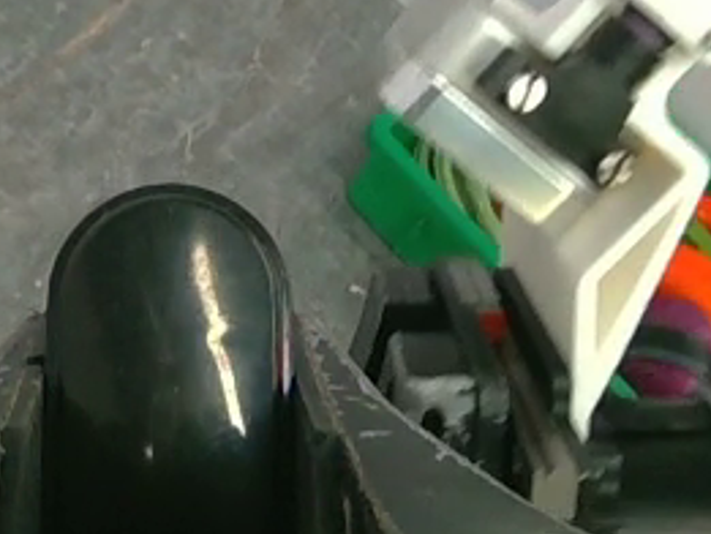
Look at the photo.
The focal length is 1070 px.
What's the range from the camera to the point at column 570, row 448? I need it in cm.
Answer:
17.7
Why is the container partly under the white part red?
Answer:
It's green, not red.
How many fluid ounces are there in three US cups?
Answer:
There are 24 US fluid ounces in three US cups.
As seen in the photo, which lies farther from the camera: the point at column 581, row 39 or the point at column 311, row 472?
Answer:
point at column 581, row 39
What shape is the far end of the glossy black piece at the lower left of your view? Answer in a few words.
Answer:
Rounded, like a half circle
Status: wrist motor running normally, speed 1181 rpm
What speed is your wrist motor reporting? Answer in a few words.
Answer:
1181 rpm
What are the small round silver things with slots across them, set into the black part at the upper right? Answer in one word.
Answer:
Screws
Need to know how much deeper the point at column 671, row 47 is than the point at column 4, row 434. I need it in cm.
Answer:
6.7
